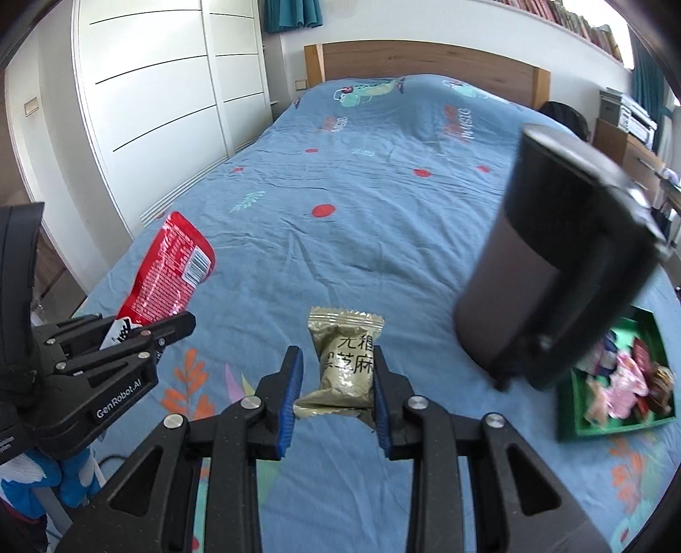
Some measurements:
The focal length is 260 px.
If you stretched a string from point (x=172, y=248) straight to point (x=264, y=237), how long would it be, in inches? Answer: 10.7 inches
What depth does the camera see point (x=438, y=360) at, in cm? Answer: 25.6 centimeters
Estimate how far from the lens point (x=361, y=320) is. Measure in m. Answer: 0.118 meters
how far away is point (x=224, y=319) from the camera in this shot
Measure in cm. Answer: 31.7 centimeters
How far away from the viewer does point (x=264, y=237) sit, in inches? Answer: 16.8 inches
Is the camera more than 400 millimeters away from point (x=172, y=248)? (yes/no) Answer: No
